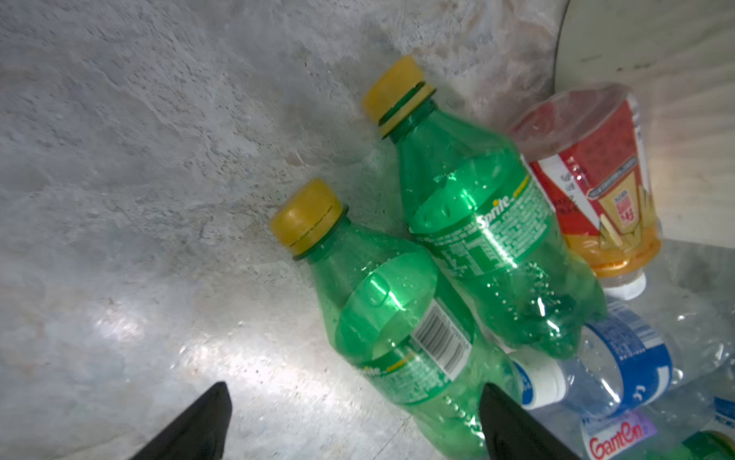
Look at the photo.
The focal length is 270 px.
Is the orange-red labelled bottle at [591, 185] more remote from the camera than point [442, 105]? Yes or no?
No
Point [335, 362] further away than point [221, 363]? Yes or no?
Yes
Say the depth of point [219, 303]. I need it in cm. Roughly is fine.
Close to 14 centimeters.
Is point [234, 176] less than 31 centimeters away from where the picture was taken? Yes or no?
Yes
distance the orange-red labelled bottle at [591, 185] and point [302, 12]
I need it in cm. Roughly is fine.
Approximately 16 centimeters.
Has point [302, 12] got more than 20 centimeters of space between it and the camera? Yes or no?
No
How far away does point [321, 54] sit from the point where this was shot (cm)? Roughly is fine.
14 centimeters.
